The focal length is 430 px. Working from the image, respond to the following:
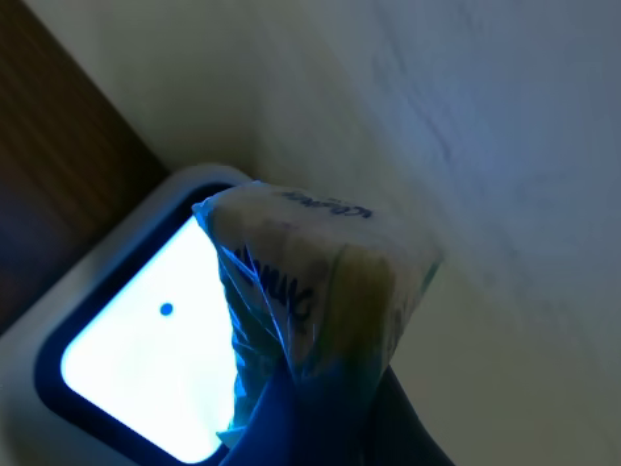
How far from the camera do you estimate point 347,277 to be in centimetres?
7.2

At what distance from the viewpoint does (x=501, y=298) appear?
0.207 meters

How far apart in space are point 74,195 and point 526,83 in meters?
0.192

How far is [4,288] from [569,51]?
0.718 feet

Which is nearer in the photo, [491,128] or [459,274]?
[491,128]

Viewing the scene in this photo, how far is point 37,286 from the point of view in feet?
0.576

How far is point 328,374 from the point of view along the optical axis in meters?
0.072

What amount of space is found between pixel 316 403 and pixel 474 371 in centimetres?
20.7

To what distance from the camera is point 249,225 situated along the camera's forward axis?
0.303 feet

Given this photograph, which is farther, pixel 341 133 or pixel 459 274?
pixel 459 274

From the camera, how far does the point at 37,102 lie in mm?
194

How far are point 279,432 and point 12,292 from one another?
6.07 inches

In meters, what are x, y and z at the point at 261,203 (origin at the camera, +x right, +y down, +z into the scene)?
(-0.011, -0.007, 0.098)

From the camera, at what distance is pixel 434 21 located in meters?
0.145

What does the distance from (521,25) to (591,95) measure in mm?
33

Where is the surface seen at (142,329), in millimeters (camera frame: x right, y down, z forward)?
(-74, 43, 190)

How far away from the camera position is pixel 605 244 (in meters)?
0.168

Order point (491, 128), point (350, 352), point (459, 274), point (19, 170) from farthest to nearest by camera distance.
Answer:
point (459, 274) → point (19, 170) → point (491, 128) → point (350, 352)

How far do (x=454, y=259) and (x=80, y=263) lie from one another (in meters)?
0.170

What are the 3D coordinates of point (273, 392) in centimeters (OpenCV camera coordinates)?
(-0.7, 2.8, 7.5)

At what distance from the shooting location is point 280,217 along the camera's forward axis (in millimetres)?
90

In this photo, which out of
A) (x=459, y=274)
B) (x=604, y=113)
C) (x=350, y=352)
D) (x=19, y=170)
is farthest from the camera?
(x=459, y=274)
